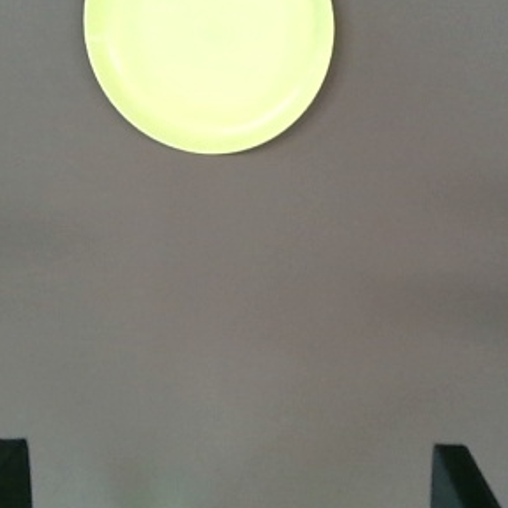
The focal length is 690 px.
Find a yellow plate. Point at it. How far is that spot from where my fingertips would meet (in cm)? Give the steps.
Where the fingertips would meet: at (238, 461), depth ≈ 16.4 cm
Yellow plate: at (205, 11), depth ≈ 50.8 cm
Ahead = object depth − fingertip depth = 50.8 − 16.4 = 34.4 cm
Right of the fingertips ≈ -4.7 cm
Down from the fingertips ≈ -21.0 cm
Total distance = √(ahead² + right² + down²) = √(34.4² + (-4.7)² + (-21.0)²) = 40.6 cm
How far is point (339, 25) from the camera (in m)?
0.511
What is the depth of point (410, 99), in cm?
52.4
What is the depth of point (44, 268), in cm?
58.8
